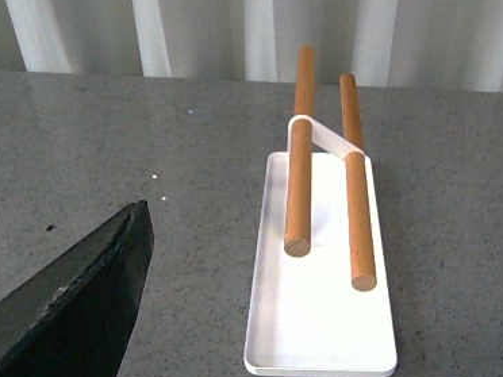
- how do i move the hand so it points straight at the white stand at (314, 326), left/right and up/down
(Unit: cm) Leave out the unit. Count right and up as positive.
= [-1, -27]
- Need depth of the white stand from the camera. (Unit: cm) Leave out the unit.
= 40
